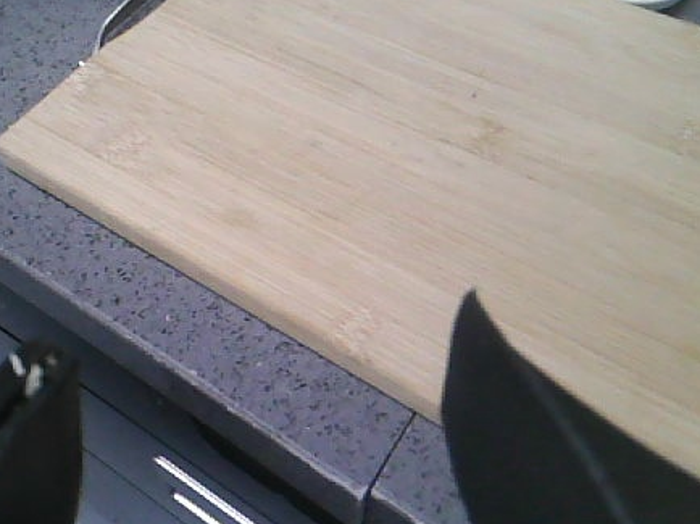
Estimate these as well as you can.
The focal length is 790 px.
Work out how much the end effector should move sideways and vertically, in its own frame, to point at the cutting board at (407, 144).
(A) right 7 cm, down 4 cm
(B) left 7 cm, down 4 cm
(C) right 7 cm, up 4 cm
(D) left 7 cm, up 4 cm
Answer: (A)
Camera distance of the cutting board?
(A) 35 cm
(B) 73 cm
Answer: (A)
